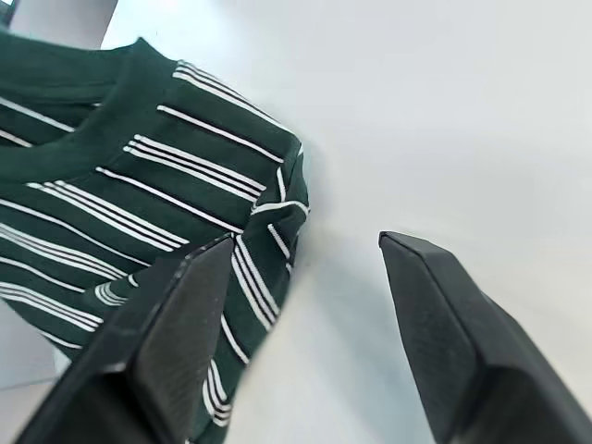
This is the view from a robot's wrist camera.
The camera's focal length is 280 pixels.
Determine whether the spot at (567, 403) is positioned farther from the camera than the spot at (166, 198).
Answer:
No.
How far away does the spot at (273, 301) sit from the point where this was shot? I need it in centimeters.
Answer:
I'd estimate 14.7 cm.
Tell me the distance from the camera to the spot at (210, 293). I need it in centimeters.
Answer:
I'd estimate 8.1 cm.
